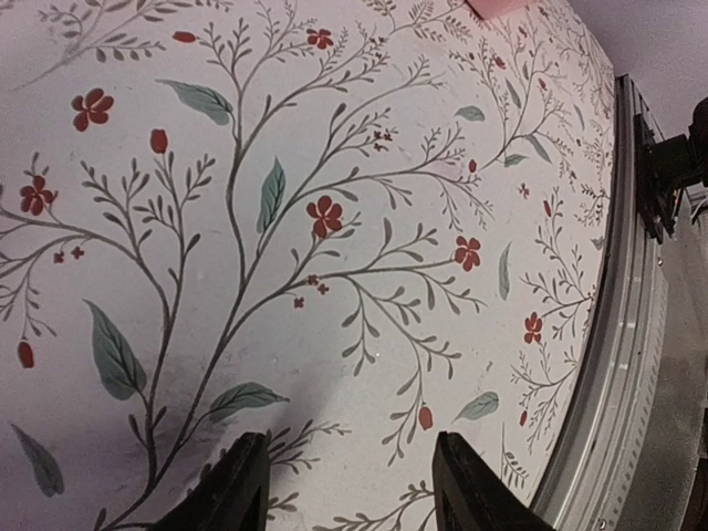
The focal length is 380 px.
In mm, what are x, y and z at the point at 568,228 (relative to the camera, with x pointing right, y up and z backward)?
(147, 22, -225)

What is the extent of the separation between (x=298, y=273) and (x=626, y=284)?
0.29 meters

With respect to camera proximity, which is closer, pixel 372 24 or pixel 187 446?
pixel 187 446

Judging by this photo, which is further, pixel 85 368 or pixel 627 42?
pixel 627 42

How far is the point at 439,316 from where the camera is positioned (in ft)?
0.52

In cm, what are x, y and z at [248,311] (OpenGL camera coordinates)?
(-3.3, -1.7, -12.0)

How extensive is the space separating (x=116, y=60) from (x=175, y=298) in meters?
0.09

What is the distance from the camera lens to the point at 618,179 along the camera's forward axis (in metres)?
0.30

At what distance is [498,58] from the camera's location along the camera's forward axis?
227mm

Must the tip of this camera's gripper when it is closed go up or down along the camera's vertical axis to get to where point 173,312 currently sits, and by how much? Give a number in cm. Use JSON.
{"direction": "up", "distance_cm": 3.6}

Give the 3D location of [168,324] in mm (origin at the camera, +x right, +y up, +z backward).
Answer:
(-56, -20, -107)

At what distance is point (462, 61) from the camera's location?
20.3 centimetres

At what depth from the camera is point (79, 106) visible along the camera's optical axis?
0.10m

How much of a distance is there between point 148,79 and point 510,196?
187 mm

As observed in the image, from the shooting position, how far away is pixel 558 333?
201mm

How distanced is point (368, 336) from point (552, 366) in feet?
0.42

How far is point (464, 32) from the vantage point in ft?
0.70

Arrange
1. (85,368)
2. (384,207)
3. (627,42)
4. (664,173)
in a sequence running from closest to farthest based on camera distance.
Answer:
(85,368), (384,207), (664,173), (627,42)

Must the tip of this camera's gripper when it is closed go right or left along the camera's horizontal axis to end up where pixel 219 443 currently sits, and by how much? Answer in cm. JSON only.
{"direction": "left", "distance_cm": 4.2}

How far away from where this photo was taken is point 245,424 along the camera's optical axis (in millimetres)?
112

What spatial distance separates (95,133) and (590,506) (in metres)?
0.36

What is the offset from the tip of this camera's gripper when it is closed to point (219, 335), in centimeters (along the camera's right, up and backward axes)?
(-4.2, 2.8, -2.0)

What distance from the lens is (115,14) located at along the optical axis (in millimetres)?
109

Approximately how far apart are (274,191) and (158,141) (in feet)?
0.15

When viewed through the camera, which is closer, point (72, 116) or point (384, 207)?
point (72, 116)

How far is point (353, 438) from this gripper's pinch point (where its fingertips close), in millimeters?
38

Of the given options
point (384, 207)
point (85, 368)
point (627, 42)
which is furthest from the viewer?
point (627, 42)
